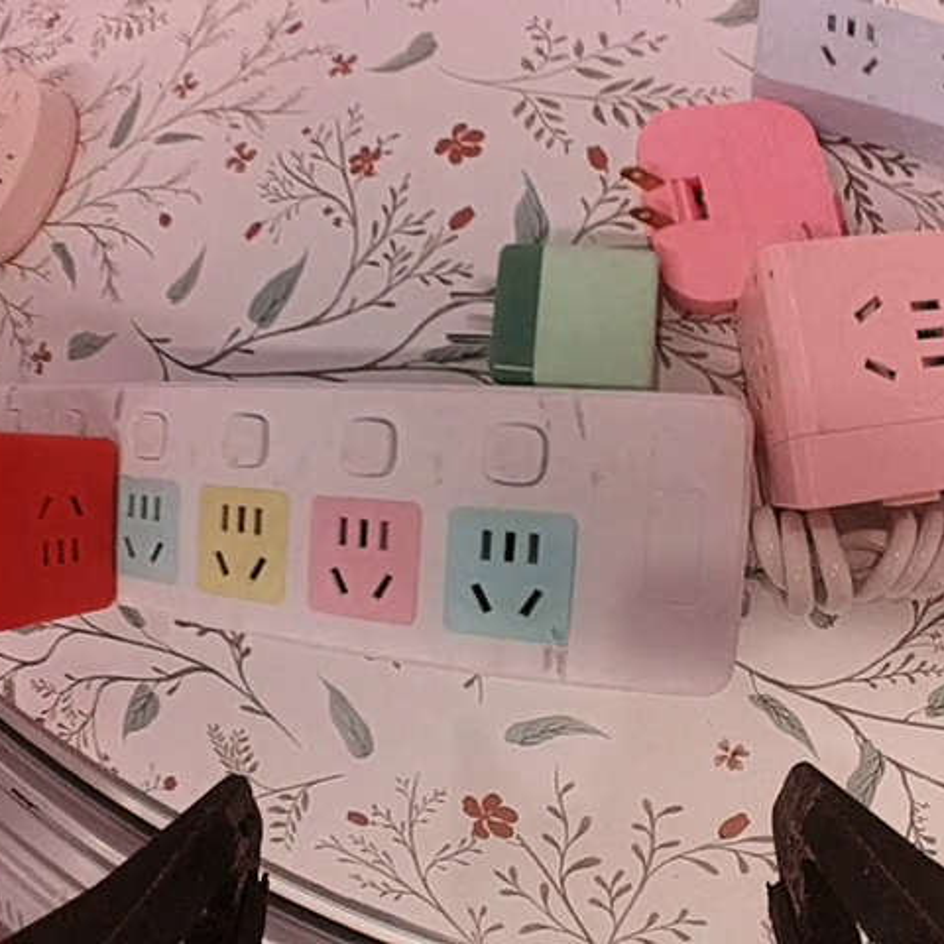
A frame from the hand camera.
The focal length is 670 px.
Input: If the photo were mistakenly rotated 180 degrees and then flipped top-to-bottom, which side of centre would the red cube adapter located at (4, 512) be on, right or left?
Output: right
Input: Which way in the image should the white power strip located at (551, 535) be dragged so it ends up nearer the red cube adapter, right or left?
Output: left
